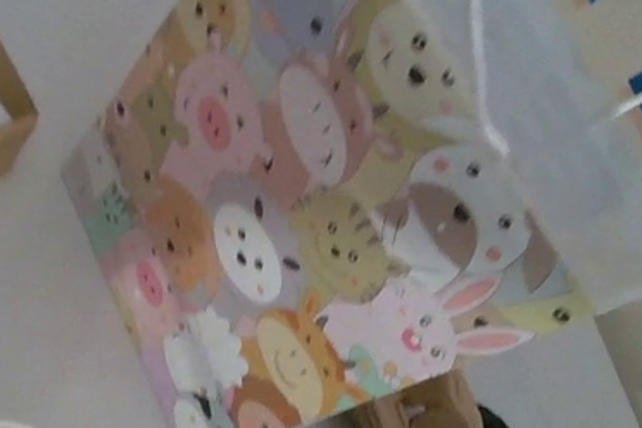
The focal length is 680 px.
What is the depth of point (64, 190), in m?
0.445
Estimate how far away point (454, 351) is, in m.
0.260
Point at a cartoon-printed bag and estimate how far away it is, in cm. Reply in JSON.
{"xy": [361, 176], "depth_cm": 26.3}
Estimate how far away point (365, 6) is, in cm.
24.2
